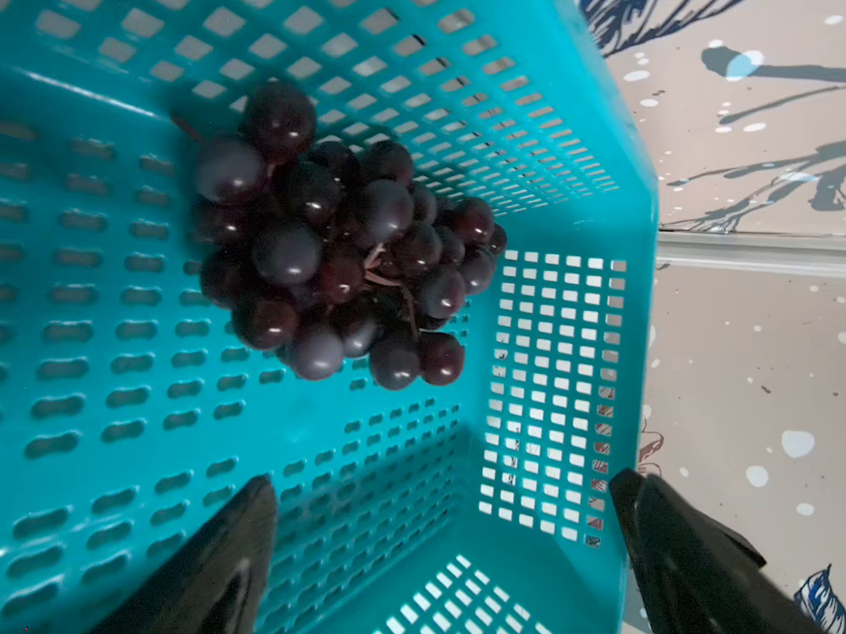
how to center the jaws on the teal perforated basket @ 74,411? left or right, up or down, how much
Reply in plain English.
=> Approximately 10.0 centimetres left and 0.4 centimetres up.
How far is it, along the gripper's heading, from the fingertips to the teal perforated basket @ 74,411? Reply in plain English.
=> Roughly 1.9 centimetres ahead of the tips.
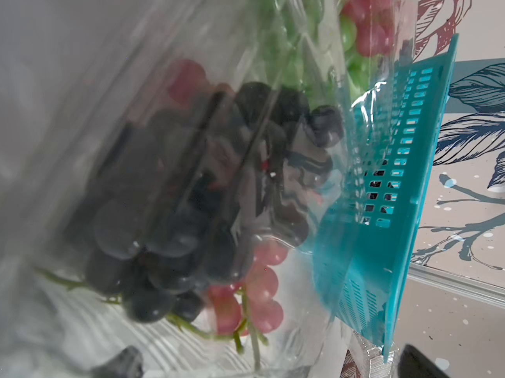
how to center the jaws on the teal perforated basket @ 398,113? left or right, up or down, how much
Reply in plain English.
=> Approximately 11.4 centimetres right and 5.4 centimetres up.
How far is it, along the gripper's heading, from the fingertips to the teal perforated basket @ 398,113? Reply in plain English.
=> Roughly 17.7 centimetres ahead of the tips.
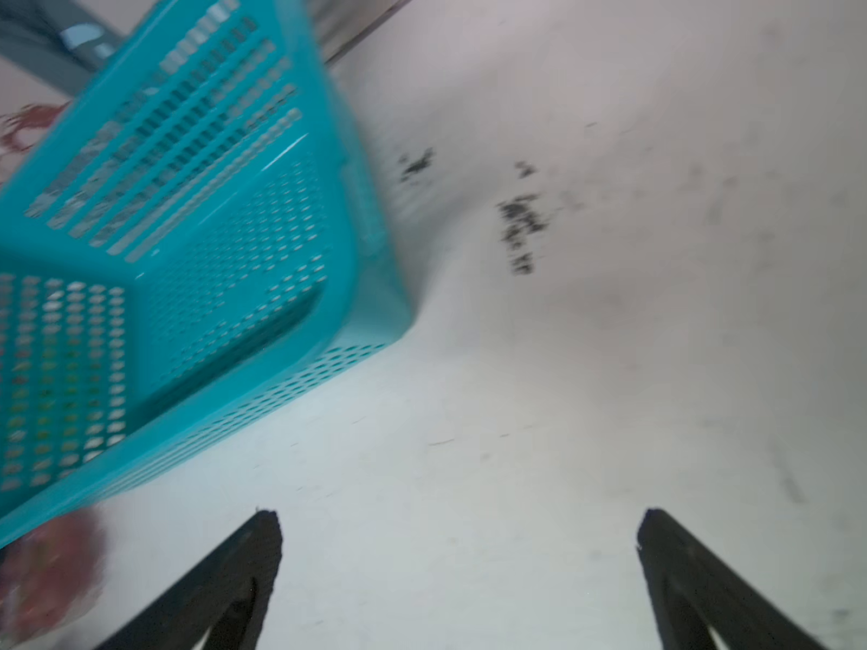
How far is it, along the gripper's heading, from the fingertips to the teal basket @ 182,274? Reply in plain English.
=> Roughly 26.0 centimetres ahead of the tips.
